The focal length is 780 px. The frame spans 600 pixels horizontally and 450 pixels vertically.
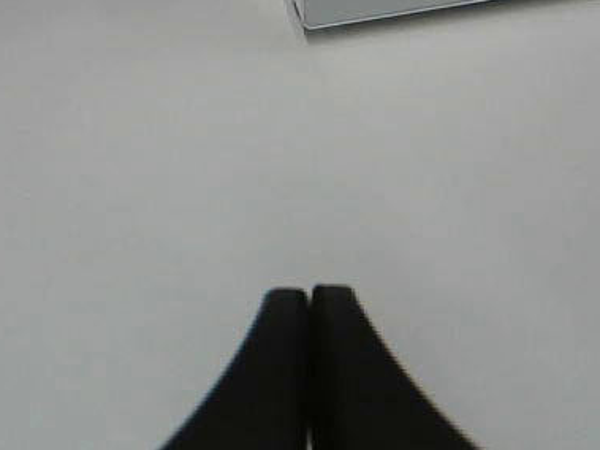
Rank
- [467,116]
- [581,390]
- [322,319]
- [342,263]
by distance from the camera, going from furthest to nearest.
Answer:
1. [467,116]
2. [342,263]
3. [581,390]
4. [322,319]

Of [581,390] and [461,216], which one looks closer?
[581,390]

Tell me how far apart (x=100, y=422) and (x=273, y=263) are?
0.378 ft

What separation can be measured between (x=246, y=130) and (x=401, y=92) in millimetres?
103

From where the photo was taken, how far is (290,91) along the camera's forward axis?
50.4 centimetres

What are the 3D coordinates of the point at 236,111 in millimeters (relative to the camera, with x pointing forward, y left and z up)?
(496, 41, 72)

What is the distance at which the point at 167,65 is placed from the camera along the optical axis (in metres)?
0.53

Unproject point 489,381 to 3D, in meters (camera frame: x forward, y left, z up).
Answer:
(0.381, -0.090, -0.073)

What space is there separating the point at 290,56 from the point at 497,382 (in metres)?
0.26

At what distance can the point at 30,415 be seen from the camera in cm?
38.5

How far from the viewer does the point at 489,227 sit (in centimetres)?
43.2

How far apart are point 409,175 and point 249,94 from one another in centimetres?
12.2

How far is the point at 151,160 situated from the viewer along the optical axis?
1.562 feet

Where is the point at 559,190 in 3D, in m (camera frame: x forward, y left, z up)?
(0.443, -0.147, 0.019)

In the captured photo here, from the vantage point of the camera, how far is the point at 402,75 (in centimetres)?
50.7

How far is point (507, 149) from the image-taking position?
0.46m

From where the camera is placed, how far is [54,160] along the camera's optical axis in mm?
481

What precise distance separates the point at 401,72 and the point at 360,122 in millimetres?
53

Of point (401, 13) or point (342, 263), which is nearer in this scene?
point (342, 263)

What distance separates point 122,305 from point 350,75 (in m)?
0.21

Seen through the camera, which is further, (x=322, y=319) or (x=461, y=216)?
(x=461, y=216)

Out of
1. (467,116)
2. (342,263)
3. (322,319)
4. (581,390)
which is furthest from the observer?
(467,116)

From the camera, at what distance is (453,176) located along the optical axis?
454mm
